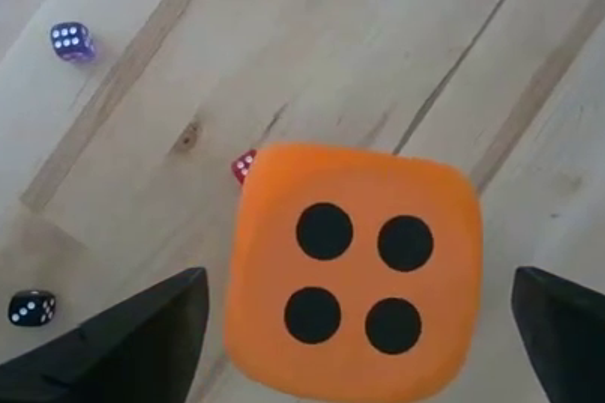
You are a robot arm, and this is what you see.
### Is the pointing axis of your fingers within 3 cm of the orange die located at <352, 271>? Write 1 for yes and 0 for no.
1

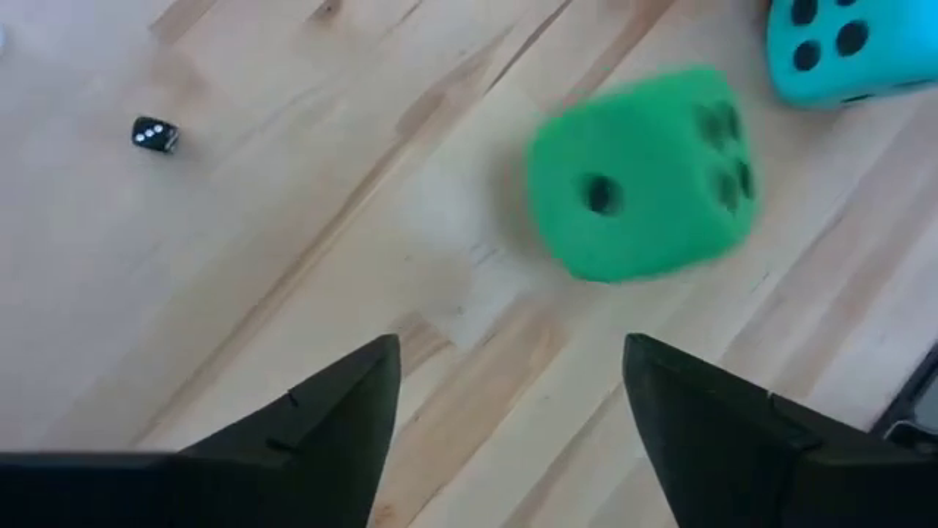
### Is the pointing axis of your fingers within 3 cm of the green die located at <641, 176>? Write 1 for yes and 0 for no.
0

